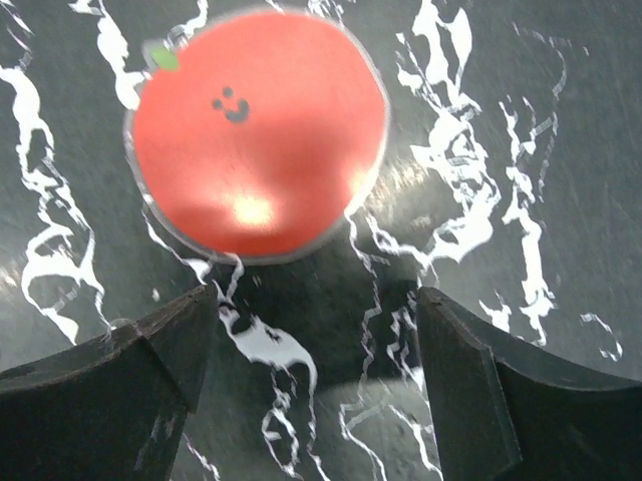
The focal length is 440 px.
| relative depth the surface at (x=543, y=345) wrt the surface at (x=199, y=354) | 2.9cm |
| the small red coaster at (x=259, y=135) depth | 14.8cm |
| camera depth of the surface at (x=310, y=126) | 14.8cm |
| the surface at (x=38, y=122) depth (from camera) | 14.5cm |
| distance between the surface at (x=199, y=354) and the small red coaster at (x=259, y=135) | 7.3cm |
